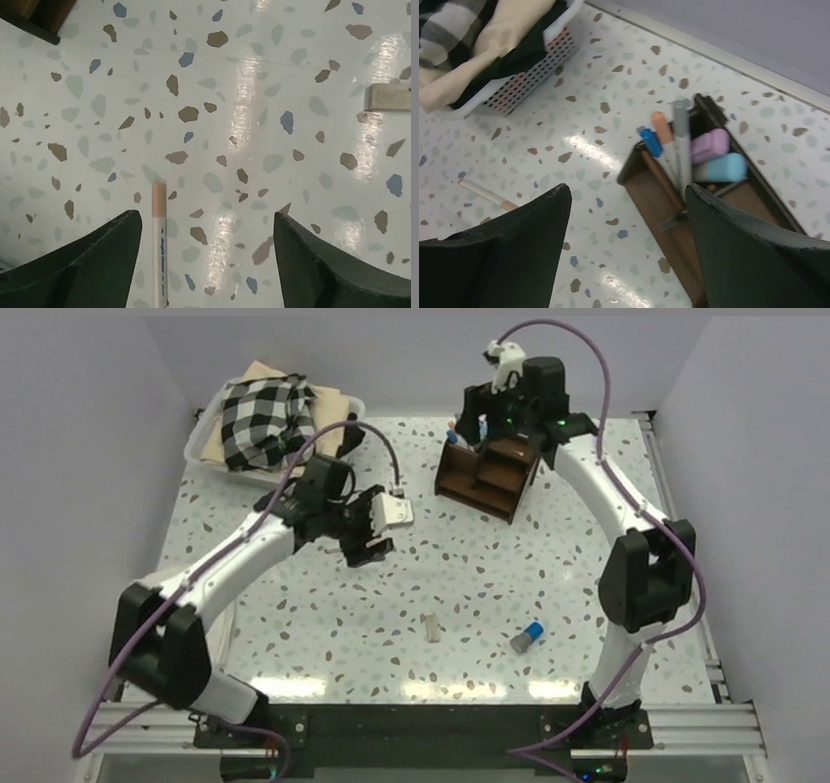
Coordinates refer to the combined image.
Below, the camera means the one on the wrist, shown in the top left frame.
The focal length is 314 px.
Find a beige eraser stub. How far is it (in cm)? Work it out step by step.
Pixel: (405, 98)
Edges: (405, 112), (406, 81)
Apparent size = sqrt((406 - 405)**2 + (112 - 81)**2) = 31 px
Actual size ~ 2.5 cm
Distance from the camera = focal length * actual size / apparent size = 314 * 2.5 / 31 = 25.3 cm
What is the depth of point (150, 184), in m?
0.29
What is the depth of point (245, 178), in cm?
27.9
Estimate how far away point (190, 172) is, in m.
0.29
